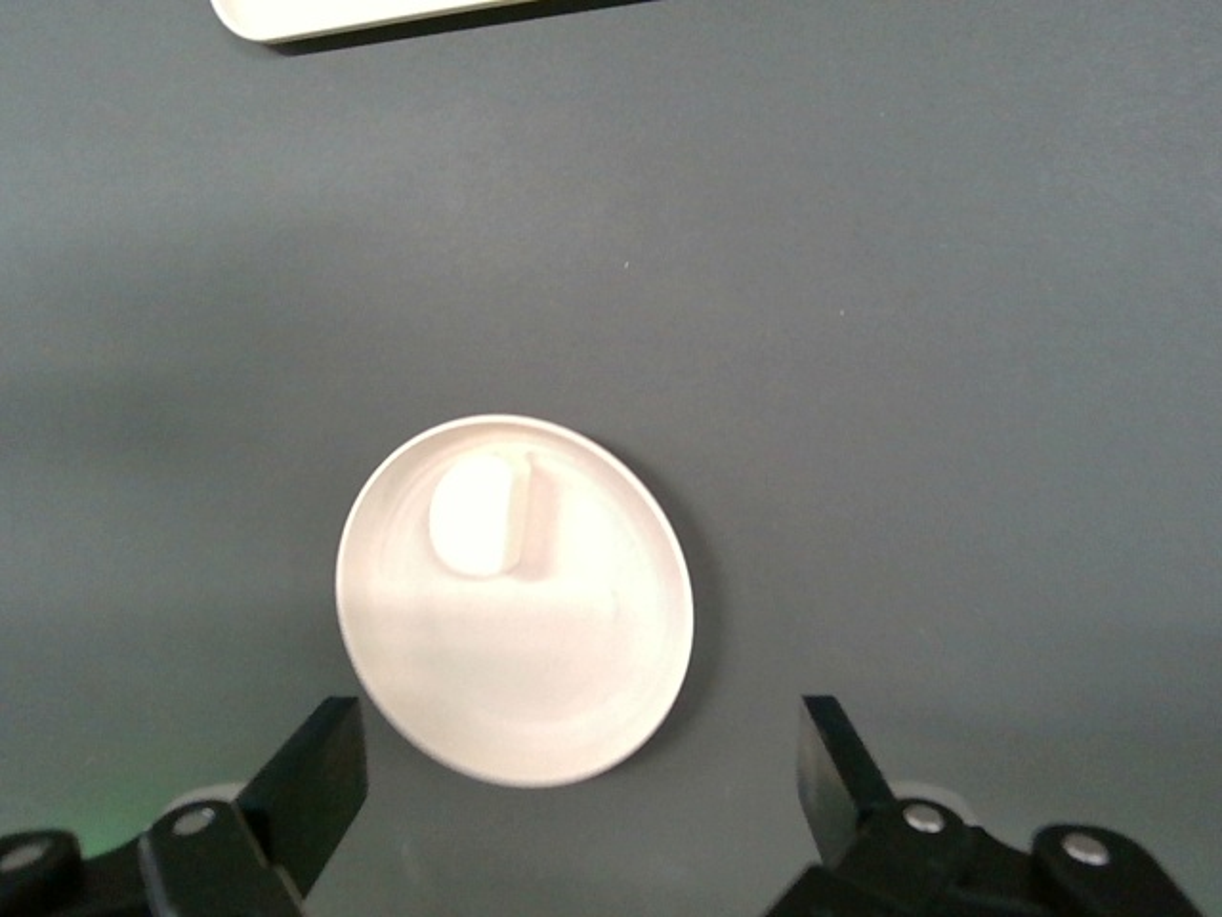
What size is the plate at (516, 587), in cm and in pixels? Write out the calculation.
True span ≈ 19.4 cm
Edge pixels: (514, 417), (514, 784)
Span in pixels = 784 - 417 = 367 px
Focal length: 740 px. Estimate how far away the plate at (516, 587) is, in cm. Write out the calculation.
Distance = focal length · true span / span in pixels = 740 · 19.4 / 367 = 39.1 cm
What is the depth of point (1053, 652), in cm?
35.4
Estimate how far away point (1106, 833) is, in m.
0.099
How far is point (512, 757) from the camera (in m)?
0.397
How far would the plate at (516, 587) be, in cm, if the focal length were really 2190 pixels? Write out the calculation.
Distance = focal length · true span / span in pixels = 2190 · 19.4 / 367 = 115.8 cm
